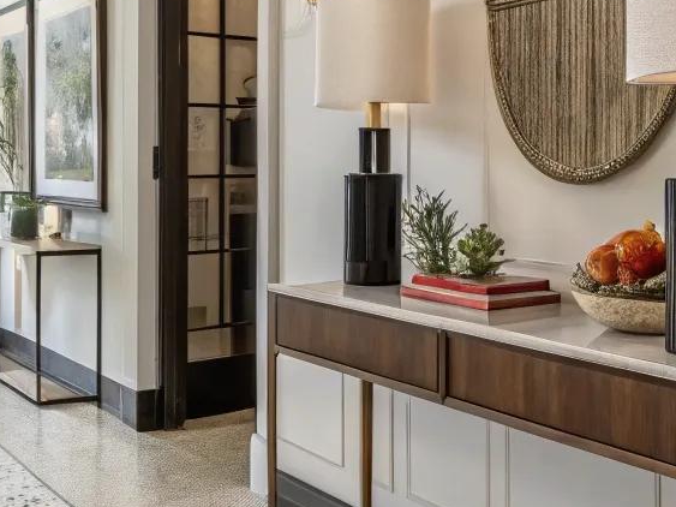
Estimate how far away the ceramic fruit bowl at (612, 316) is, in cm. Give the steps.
Edge pixels: (573, 300), (665, 312)
Physical span ≈ 17.4 cm
Apparent span = √((665 - 573)² + (312 - 300)²) = 93 px
Focal length ≈ 1060 px
Distance from the camera = focal length × physical span / apparent span = 1060 × 17.4 / 93 = 198.3 cm
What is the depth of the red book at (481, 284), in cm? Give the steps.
Edge pixels: (411, 283), (551, 286)
Physical span ≈ 30.2 cm
Apparent span = √((551 - 411)² + (286 - 283)²) = 140 px
Distance from the camera = focal length × physical span / apparent span = 1060 × 30.2 / 140 = 228.7 cm
